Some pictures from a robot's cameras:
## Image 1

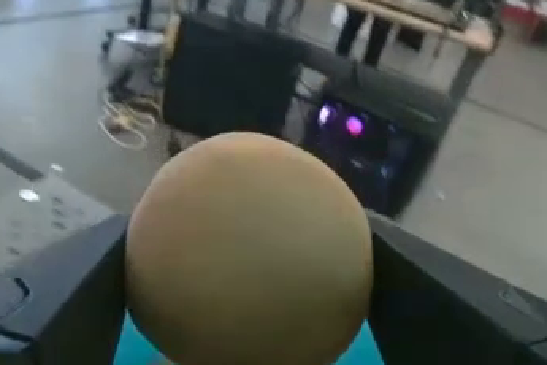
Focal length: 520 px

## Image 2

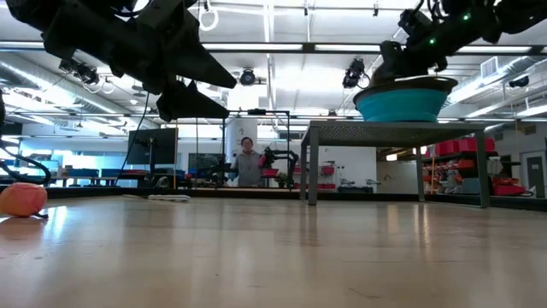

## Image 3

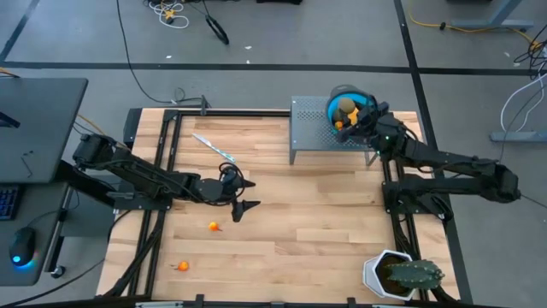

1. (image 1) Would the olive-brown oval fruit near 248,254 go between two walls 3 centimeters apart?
nope
